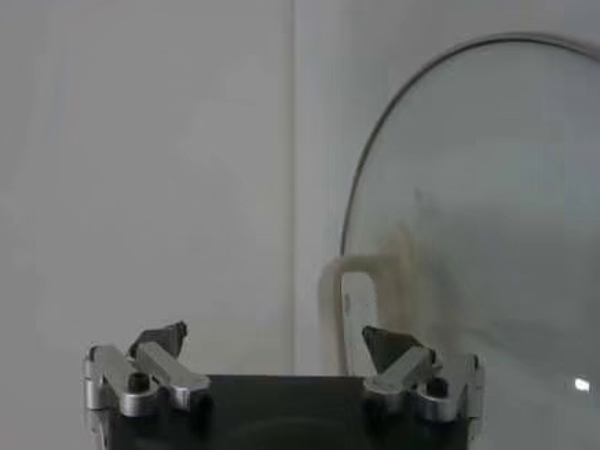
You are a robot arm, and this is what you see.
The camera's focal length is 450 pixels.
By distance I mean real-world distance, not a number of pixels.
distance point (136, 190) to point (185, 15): 19.3 cm
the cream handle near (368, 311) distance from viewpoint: 31.2 cm
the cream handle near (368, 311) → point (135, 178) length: 29.2 cm
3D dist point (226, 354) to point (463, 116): 38.0 cm
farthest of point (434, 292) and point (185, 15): Point (185, 15)
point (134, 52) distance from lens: 46.0 cm
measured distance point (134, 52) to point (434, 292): 38.9 cm
